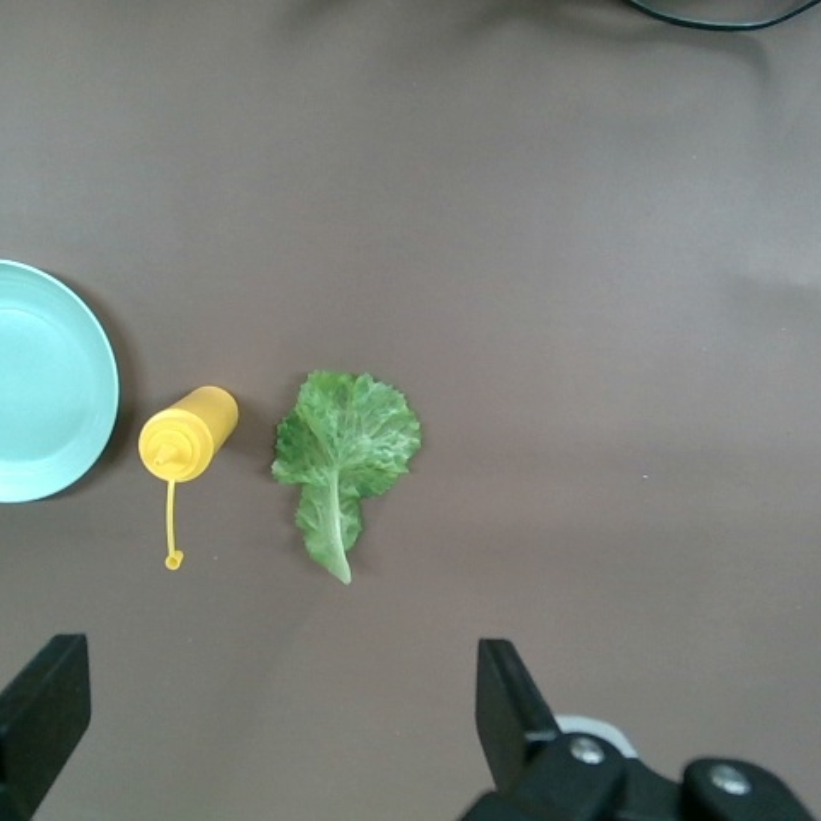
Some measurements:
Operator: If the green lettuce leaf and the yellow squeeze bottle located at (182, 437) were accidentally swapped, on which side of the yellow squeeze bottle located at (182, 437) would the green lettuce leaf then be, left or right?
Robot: left
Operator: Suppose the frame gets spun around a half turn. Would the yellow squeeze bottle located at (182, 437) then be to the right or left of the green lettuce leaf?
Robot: right
